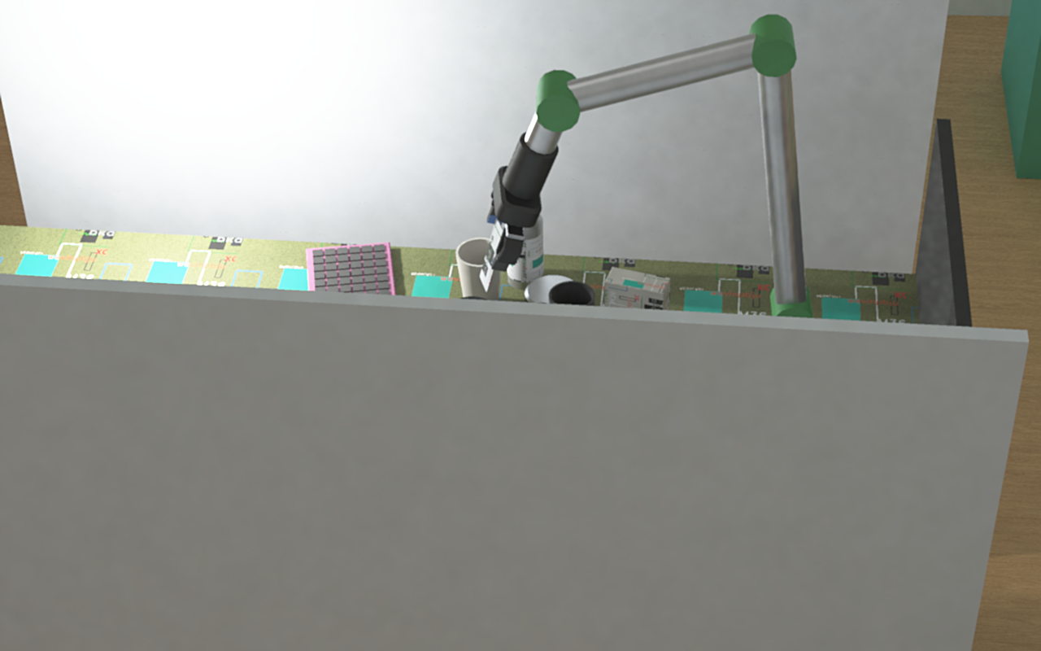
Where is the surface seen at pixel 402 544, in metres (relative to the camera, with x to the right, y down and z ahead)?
(-0.139, 0.259, 2.412)

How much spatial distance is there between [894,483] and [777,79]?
0.530 meters

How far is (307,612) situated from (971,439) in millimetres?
838

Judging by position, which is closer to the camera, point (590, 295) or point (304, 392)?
point (304, 392)

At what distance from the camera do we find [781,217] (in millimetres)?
2610

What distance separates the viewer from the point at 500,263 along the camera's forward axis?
2630 mm

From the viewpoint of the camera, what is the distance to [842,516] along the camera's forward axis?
230.9 centimetres

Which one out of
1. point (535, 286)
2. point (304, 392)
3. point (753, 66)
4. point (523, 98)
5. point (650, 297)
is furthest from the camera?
point (523, 98)

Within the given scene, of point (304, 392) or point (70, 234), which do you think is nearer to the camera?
point (304, 392)

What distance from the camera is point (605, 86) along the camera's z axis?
2481 millimetres

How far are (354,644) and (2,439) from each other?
19.82 inches

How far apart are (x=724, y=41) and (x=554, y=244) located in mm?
984

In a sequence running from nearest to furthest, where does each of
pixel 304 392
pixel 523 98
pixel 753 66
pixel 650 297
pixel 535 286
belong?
pixel 304 392 < pixel 753 66 < pixel 650 297 < pixel 535 286 < pixel 523 98

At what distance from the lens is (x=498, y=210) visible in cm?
259.1

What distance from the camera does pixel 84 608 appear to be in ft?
8.344

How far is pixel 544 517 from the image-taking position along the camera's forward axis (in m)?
2.359

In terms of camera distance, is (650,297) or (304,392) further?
(650,297)

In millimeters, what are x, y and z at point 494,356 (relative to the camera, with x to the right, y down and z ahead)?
(-28, 34, 2214)

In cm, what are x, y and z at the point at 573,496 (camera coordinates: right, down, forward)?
(6.1, 19.6, 233.4)

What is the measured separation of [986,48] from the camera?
5.236m

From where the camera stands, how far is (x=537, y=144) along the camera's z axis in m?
2.534

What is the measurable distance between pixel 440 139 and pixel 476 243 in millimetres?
336

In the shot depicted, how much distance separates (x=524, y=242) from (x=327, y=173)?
486mm
